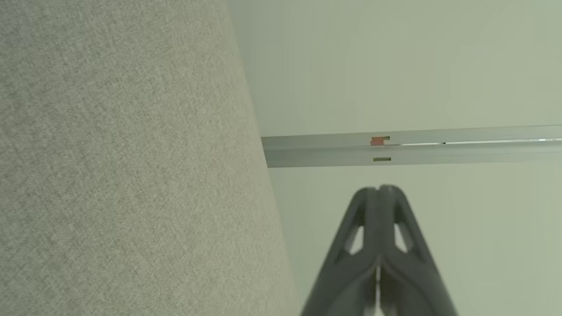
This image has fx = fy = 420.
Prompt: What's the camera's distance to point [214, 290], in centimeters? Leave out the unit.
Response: 34.4

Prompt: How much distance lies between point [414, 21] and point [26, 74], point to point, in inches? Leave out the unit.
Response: 18.2

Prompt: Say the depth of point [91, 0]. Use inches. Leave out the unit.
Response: 9.1

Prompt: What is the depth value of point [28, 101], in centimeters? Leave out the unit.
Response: 19.5

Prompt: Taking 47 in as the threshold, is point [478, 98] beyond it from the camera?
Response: No.

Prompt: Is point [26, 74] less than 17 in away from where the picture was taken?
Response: Yes.

